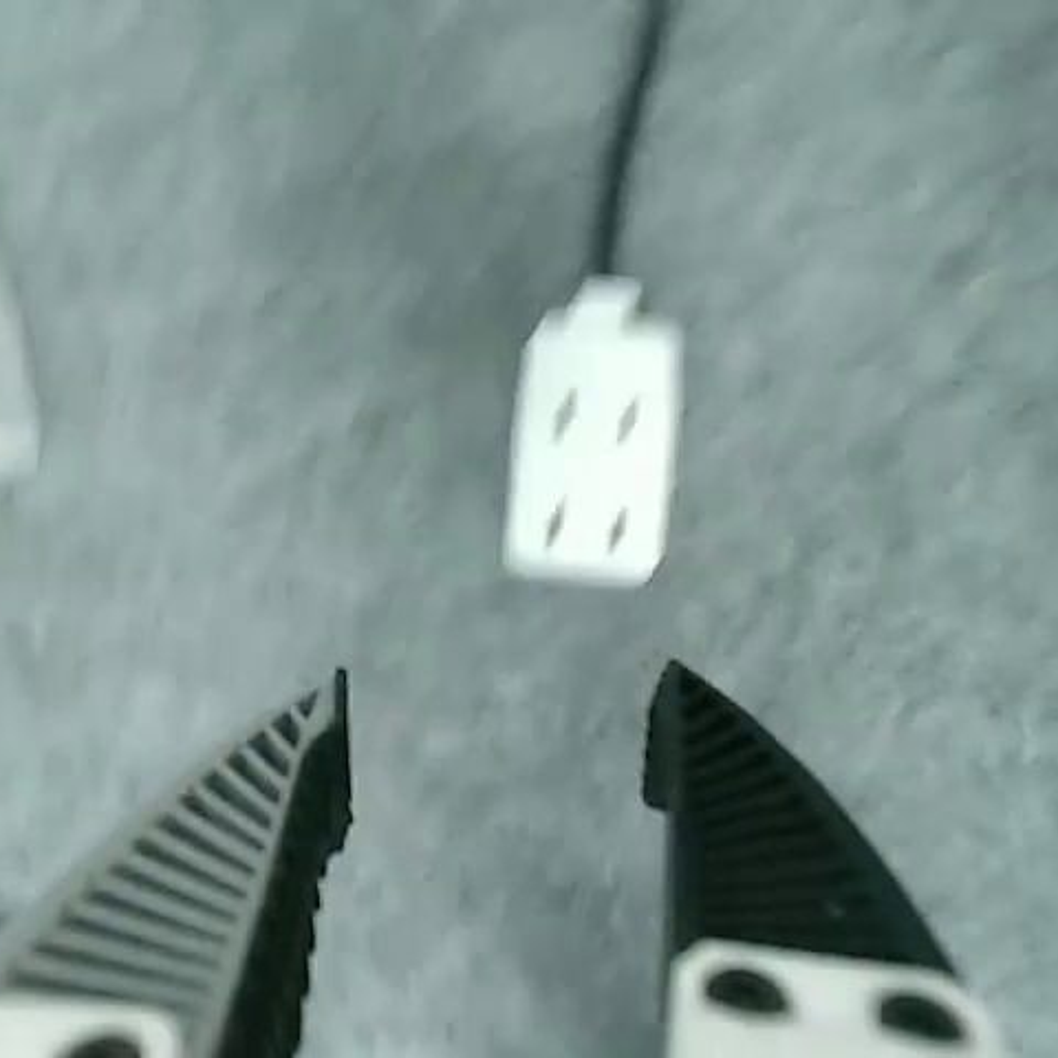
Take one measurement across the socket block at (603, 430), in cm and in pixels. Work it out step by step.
Physical size ≈ 3.1 cm
Edge pixels: (515, 421), (675, 439)
Size in the image = √((675 - 515)² + (439 - 421)²) = 161 px
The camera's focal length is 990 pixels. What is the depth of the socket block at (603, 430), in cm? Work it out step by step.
Distance from the camera = focal length · physical size / size in the image = 990 · 3.1 / 161 = 19.1 cm
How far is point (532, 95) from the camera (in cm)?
20.3
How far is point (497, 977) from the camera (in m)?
0.224
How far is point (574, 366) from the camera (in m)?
0.189
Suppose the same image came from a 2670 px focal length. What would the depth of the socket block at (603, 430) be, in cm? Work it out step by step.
Distance from the camera = focal length · physical size / size in the image = 2670 · 3.1 / 161 = 51.4 cm
